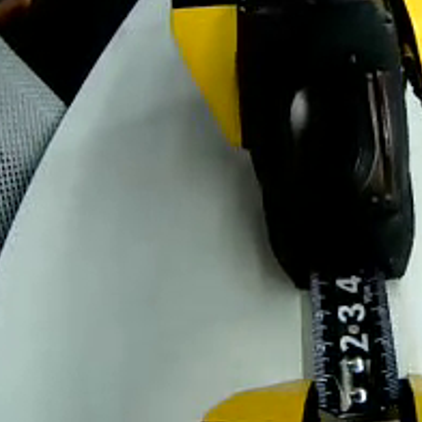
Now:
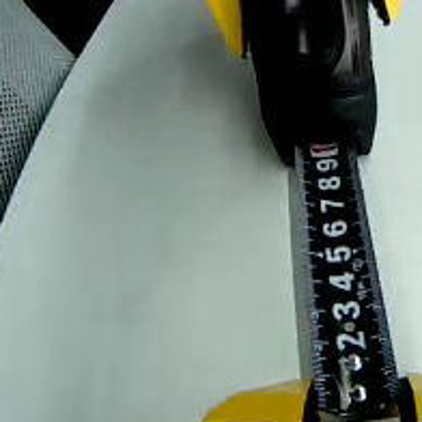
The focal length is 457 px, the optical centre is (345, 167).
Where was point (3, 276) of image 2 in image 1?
out of view
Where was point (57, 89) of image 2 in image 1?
[46, 143]
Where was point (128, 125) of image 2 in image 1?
[117, 205]
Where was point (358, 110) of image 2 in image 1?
[382, 231]
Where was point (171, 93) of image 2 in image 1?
[166, 167]
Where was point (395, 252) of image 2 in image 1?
out of view
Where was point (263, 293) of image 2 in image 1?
out of view
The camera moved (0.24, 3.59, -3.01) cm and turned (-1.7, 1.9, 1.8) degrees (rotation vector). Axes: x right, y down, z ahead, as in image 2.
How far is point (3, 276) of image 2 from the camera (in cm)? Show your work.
In image 1: out of view, so can't triangulate
Estimated depth ≈ 15.6 cm
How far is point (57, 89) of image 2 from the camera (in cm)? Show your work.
In image 1: (46, 143)
Lens distortion: too large to triangulate
Estimated depth ≈ 25.5 cm
